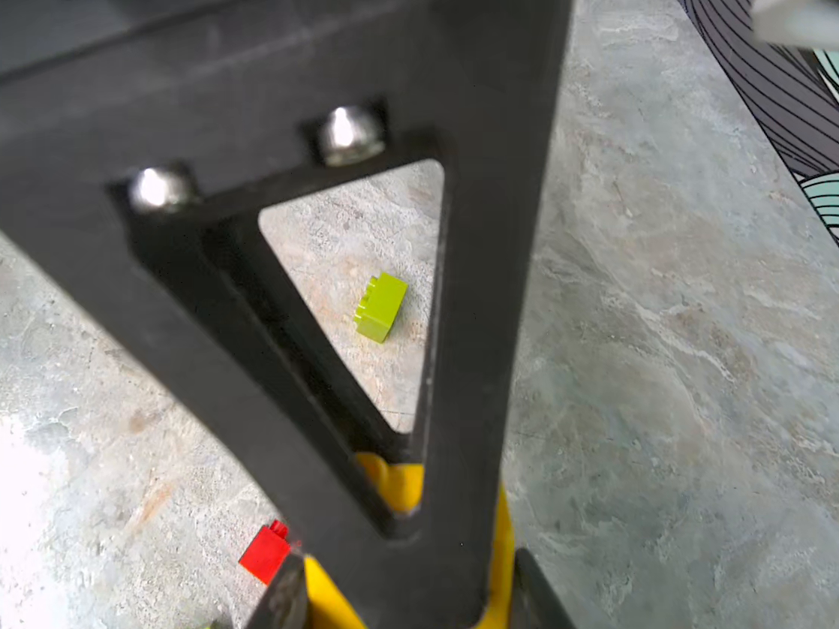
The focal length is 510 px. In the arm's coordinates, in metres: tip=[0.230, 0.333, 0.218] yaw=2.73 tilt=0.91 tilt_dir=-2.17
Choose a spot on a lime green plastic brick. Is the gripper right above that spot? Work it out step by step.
Lime green plastic brick: pixel (383, 296)
Where the gripper would land: (403, 577)
Offset right in the picture ≈ 0.032 m (measured in the arm's xy plane; from this camera angle, the point appears left of the landing spot)
Offset up in the picture ≈ 0.138 m
Picture right, in the arm's axes = (cos(yaw), sin(yaw)) = (cos(2.73), sin(2.73)) = (-0.916, 0.400)
Picture up, in the arm's axes = (-sin(yaw), cos(yaw)) = (-0.400, -0.916)
Move = offset right · picture right + offset up · picture up = 0.032 · (-0.916, 0.400) + 0.138 · (-0.400, -0.916) = (-0.085, -0.114) m
Goal = tip + move = (0.230, 0.333) + (-0.085, -0.114) = (0.145, 0.219) m
Length of the move = √((-0.085)² + (-0.114)²) = 0.142 m
Lined up (within 0.02 m)? 0.142 ≥ 0.02, so no
